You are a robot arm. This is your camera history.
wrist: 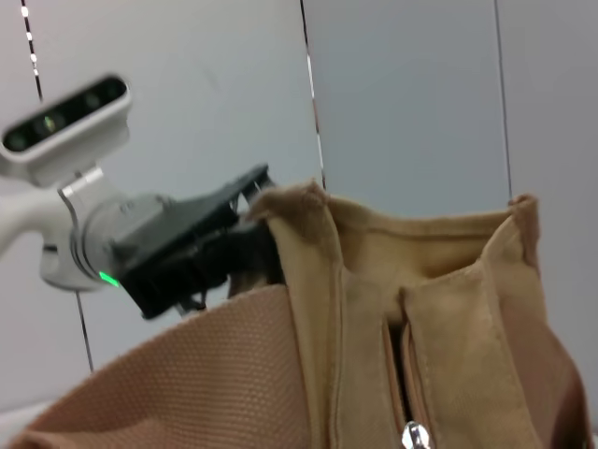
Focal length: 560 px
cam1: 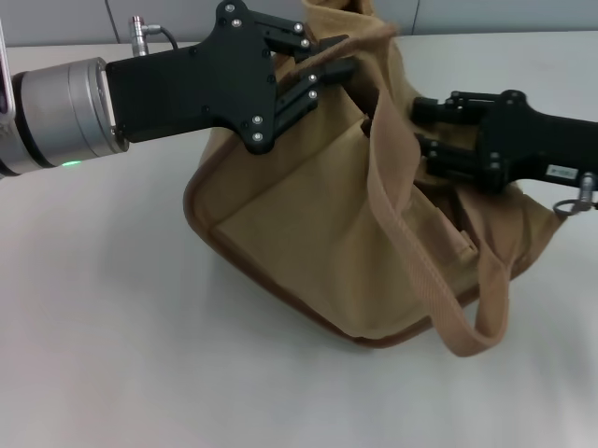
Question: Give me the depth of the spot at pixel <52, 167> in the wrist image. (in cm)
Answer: Around 32.5cm.

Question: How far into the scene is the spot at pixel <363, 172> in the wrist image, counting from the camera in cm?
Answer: Around 86.6cm.

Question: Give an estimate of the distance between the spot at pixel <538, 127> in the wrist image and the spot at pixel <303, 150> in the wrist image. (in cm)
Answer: Around 43.1cm.

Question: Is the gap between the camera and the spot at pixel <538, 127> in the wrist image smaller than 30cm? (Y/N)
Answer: N.

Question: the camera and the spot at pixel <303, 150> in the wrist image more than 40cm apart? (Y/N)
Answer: Y.

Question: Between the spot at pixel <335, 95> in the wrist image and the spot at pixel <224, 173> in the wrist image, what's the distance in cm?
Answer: Around 21.3cm.

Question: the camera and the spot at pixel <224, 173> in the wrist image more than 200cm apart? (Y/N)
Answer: N.

